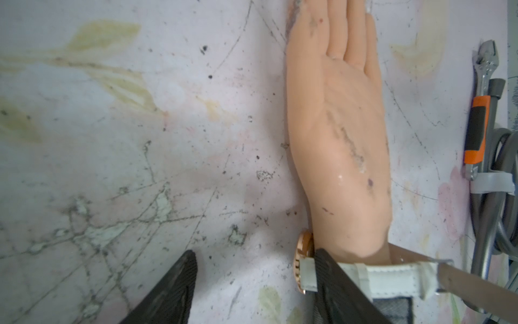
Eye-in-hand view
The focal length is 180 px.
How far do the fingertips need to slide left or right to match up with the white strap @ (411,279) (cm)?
Just about 7.4 cm right.

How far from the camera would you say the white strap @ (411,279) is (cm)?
8.6 cm or so.

